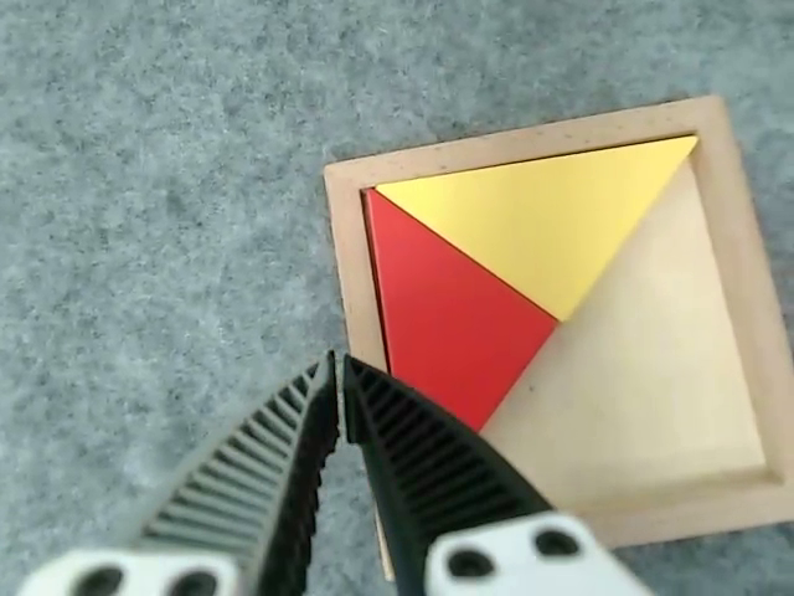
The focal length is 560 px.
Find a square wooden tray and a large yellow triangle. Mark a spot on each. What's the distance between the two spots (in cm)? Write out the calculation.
Square wooden tray: pixel (733, 284), depth ~ 16.4 cm
Large yellow triangle: pixel (545, 222), depth ~ 16.4 cm
Offset in the image plane ~ 5.8 cm
Depth offset = 16.4 - 16.4 = 0.0 cm
Straight-line distance = sqrt(offset in the image plane**2 + depth offset**2) = sqrt(5.8**2 + 0.0**2) = 5.8 cm
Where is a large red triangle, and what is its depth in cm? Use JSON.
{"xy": [452, 316], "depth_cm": 16.1}
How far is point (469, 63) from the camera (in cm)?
18.3
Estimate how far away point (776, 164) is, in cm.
17.2
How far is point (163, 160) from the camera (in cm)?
18.4
